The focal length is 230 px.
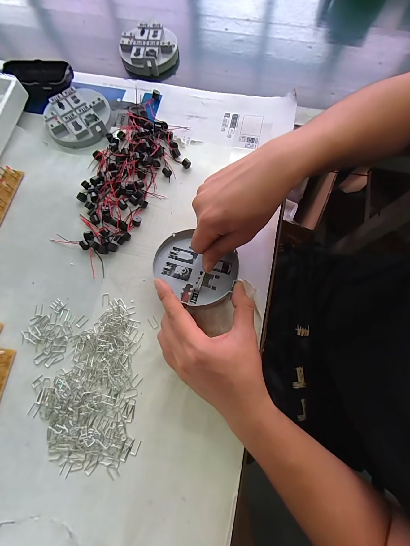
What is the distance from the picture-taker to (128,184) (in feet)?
1.073

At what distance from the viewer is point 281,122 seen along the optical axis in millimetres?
360

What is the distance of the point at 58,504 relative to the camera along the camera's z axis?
0.240m

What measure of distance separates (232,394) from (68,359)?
7.99 inches

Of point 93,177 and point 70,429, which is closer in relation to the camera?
point 70,429

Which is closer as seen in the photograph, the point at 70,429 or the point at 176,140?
the point at 70,429

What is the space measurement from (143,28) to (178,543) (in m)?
0.731

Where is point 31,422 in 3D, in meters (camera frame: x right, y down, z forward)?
(-0.201, 0.173, 0.261)

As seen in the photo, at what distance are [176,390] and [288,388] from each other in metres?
0.210

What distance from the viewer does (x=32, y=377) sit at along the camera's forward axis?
27.3 centimetres

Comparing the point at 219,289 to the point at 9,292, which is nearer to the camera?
the point at 219,289

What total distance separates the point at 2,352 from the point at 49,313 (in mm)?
66

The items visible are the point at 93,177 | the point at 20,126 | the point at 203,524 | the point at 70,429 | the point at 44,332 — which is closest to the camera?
the point at 203,524

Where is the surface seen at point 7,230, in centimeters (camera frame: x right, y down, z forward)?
(-28.3, -6.1, 32.3)

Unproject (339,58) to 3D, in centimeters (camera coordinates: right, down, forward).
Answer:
(39.3, -62.8, 65.9)

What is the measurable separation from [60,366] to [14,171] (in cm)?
29.3

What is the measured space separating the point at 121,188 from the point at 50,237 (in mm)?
123

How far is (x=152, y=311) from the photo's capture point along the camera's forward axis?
293 millimetres

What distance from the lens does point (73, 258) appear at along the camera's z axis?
12.29 inches

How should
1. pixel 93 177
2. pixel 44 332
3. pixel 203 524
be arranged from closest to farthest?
1. pixel 203 524
2. pixel 44 332
3. pixel 93 177

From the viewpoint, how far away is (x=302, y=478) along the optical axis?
0.215 metres

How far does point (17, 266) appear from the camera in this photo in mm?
312

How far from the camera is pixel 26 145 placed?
35.3 centimetres
